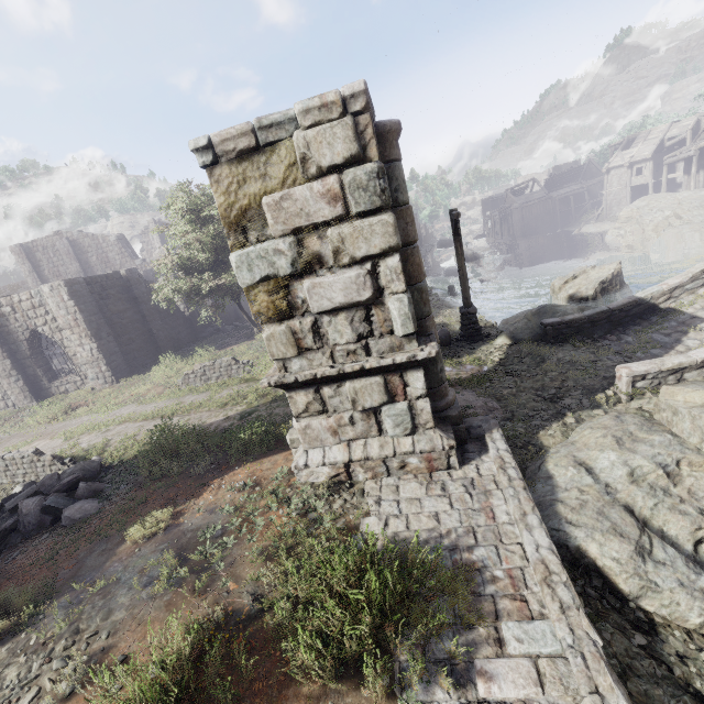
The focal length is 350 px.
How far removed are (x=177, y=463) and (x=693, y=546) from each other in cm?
956

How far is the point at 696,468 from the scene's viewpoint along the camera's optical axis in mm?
5688

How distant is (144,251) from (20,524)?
46080mm

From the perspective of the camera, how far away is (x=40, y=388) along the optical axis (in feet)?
65.1

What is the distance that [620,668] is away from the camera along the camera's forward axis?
11.8 ft

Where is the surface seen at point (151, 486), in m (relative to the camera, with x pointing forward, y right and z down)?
(8.04, -4.58, 3.08)

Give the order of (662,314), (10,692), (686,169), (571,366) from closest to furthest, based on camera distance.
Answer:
1. (10,692)
2. (571,366)
3. (662,314)
4. (686,169)

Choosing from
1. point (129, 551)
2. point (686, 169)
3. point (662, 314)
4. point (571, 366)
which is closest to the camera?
point (129, 551)

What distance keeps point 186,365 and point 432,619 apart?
17.2 metres

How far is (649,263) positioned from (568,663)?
32.3 meters

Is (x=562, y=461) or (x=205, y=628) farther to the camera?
(x=562, y=461)

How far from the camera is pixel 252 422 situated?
8.88 metres

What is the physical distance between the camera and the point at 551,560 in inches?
168

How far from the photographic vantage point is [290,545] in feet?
17.6

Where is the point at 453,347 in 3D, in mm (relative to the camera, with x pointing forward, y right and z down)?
(13000, 3758, -183)

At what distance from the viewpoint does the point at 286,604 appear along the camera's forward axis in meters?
4.36

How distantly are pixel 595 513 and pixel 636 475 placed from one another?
4.11 feet

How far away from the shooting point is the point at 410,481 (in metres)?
6.27

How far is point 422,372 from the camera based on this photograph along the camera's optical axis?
19.3 feet

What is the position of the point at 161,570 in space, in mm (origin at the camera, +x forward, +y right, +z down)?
(5285, -2866, 3278)

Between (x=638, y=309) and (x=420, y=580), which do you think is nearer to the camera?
(x=420, y=580)

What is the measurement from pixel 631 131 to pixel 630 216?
35.9 metres

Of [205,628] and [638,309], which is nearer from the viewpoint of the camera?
[205,628]
